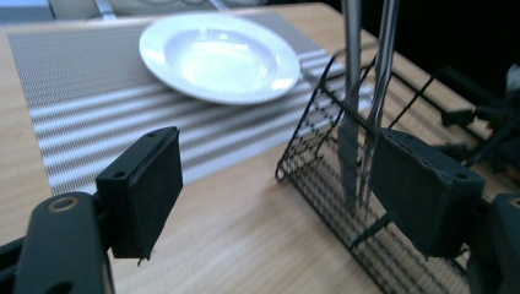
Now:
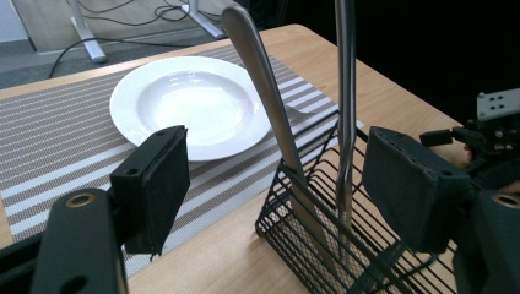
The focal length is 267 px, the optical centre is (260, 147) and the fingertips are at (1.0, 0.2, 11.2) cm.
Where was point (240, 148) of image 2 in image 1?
[264, 99]
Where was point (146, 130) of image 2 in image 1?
[174, 71]
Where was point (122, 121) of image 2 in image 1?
[150, 61]
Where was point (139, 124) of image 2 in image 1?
[166, 65]
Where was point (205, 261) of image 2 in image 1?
[224, 196]
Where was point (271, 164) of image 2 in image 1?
[292, 120]
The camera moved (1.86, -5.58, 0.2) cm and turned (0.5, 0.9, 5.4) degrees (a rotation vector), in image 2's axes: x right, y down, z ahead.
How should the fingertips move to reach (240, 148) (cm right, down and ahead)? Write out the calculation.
In image 1: (264, 99)
Lens distortion: small
Without the rotation = (264, 99) rotated by (-0.5, -0.9, -5.4) degrees = (255, 101)
Disparity in y = 101 - 148 = -47 px
Pixels from centre = 101 - 147 = -46 px
Depth = (focal length * move down - pixels from centre * move ahead) / disparity = (267 * (-5.58) - (-46) * 0.2) / (-47) = (-1489.86 - (-9.2)) / (-47) = -1480.66 / (-47) = 31.5 cm
Right of the camera = (x - centre x) * depth / focal length = (240 - 260) * 31.5 / 267 = -2.4 cm
Down from the camera = (y - centre y) * depth / focal length = (148 - 147) * 31.5 / 267 = 0.1 cm
Offset = (right, down, depth) - fingertips = (-2.4, 0.1, 31.5) - (1.0, 0.2, 11.2) = (-3.4, -0.1, 20.3) cm
Between the fingers? no
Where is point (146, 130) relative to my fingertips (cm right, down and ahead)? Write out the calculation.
In image 1: (174, 71)
Lens distortion: small
Without the rotation = (174, 71) rotated by (-0.5, -0.9, -5.4) degrees = (163, 82)
Disparity in y = 82 - 130 = -48 px
Pixels from centre = 82 - 147 = -65 px
Depth = (focal length * move down - pixels from centre * move ahead) / disparity = (267 * (-5.58) - (-65) * 0.2) / (-48) = (-1489.86 - (-13)) / (-48) = -1476.86 / (-48) = 30.8 cm
Right of the camera = (x - centre x) * depth / focal length = (146 - 260) * 30.8 / 267 = -13.2 cm
Down from the camera = (y - centre y) * depth / focal length = (130 - 147) * 30.8 / 267 = -2.0 cm
Offset = (right, down, depth) - fingertips = (-13.2, -2.0, 30.8) - (1.0, 0.2, 11.2) = (-14.2, -2.2, 19.6) cm
Between the fingers? no
